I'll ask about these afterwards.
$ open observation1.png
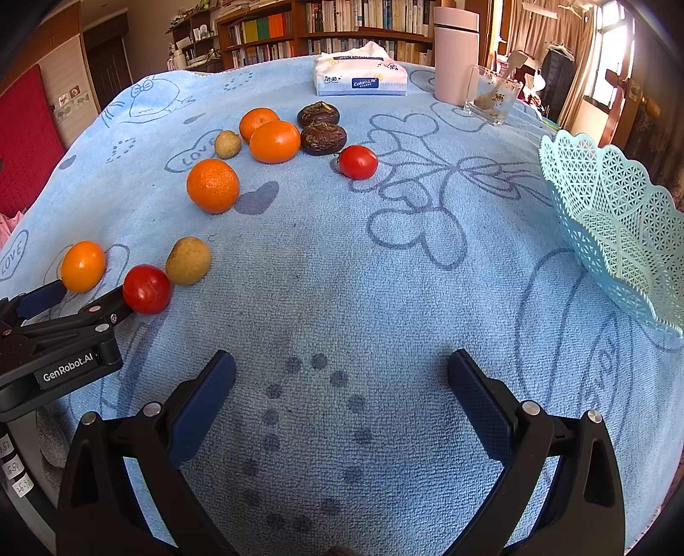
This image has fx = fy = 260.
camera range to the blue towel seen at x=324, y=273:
5.4 inches
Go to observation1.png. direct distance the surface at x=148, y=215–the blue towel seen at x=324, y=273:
6.3 inches
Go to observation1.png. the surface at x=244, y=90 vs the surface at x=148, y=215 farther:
the surface at x=244, y=90
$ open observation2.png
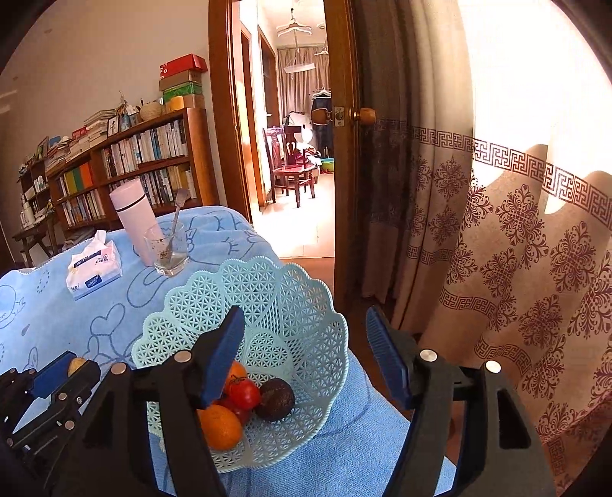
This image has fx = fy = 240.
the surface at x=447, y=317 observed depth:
22.4 inches
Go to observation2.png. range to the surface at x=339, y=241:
29.2 inches
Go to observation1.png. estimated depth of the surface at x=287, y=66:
14.3 inches
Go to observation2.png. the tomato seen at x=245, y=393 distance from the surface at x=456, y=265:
22.2 inches
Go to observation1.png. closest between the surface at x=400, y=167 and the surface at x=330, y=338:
the surface at x=330, y=338
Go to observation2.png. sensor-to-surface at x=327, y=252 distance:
73.5 inches
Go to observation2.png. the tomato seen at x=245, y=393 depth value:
6.1 inches
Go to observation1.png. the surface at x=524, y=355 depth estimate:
4.1 inches
